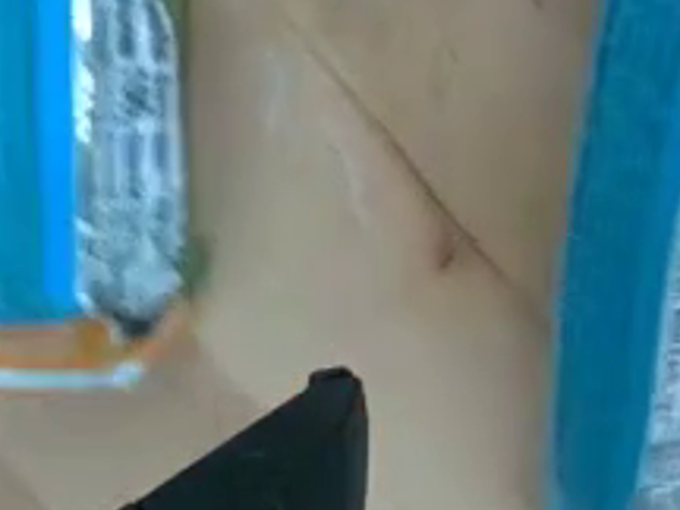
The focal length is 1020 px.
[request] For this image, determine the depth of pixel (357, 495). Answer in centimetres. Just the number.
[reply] 10.2
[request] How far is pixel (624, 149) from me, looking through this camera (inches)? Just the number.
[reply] 4.7
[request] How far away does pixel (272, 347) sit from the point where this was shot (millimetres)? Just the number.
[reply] 169
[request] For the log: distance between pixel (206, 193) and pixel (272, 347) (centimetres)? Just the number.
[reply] 2.7
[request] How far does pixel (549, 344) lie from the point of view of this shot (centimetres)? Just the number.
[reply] 15.3
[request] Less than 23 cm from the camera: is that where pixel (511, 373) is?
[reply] yes
